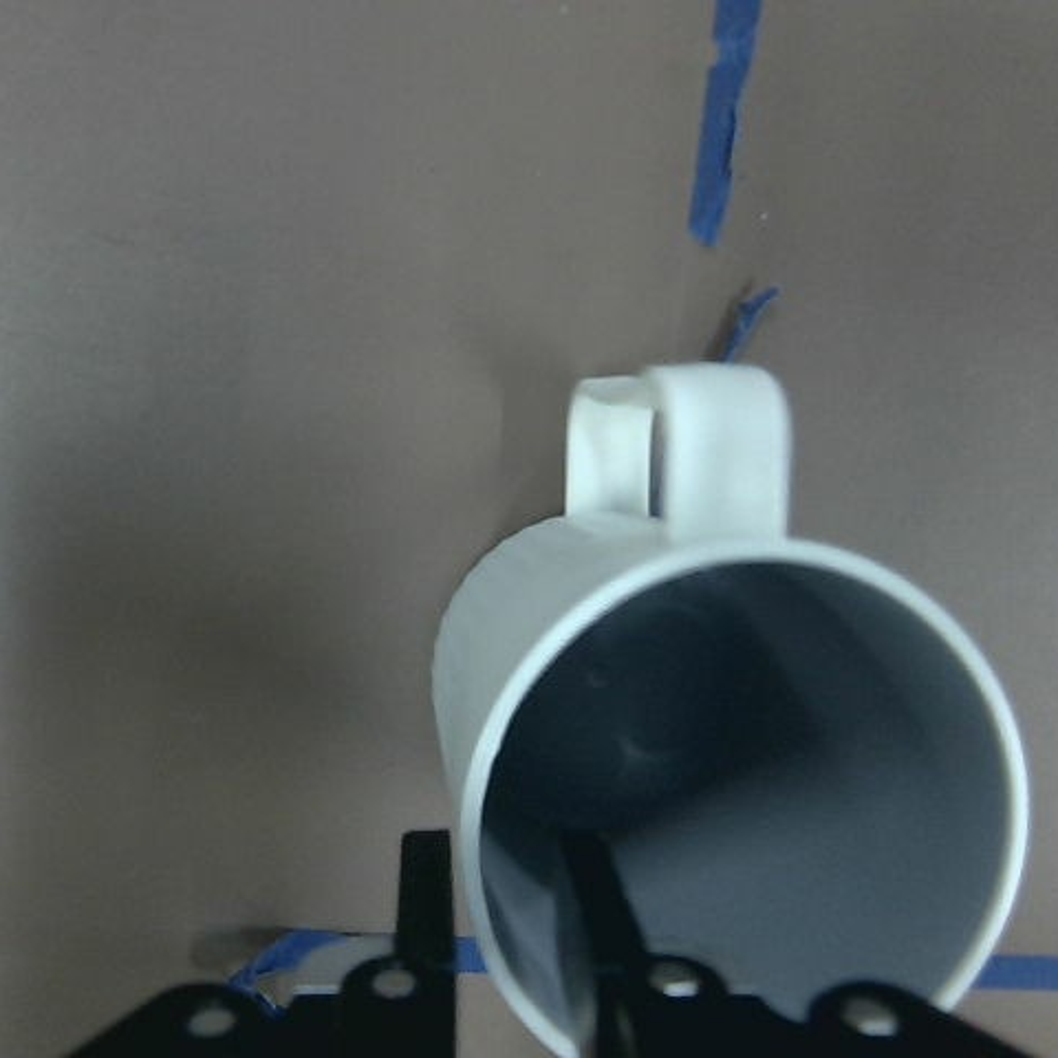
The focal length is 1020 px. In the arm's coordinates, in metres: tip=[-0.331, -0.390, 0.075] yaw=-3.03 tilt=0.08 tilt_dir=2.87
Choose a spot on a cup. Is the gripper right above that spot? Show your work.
Cup: at (673, 677)
Where the gripper would land: (501, 899)
Offset right in the picture ≈ 0.046 m
Offset up in the picture ≈ 0.016 m
Picture right, in the arm's axes = (cos(yaw), sin(yaw)) = (cos(-3.03), sin(-3.03)) = (-0.994, -0.111)
Picture up, in the arm's axes = (-sin(yaw), cos(yaw)) = (0.111, -0.994)
Move = offset right · picture right + offset up · picture up = 0.046 · (-0.994, -0.111) + 0.016 · (0.111, -0.994) = (-0.044, -0.021) m
Target = tip + move = (-0.331, -0.390) + (-0.044, -0.021) = (-0.375, -0.411) m
Length of the move = √((-0.044)² + (-0.021)²) = 0.049 m
Lined up (within 0.02 m)? 0.049 ≥ 0.02, so no
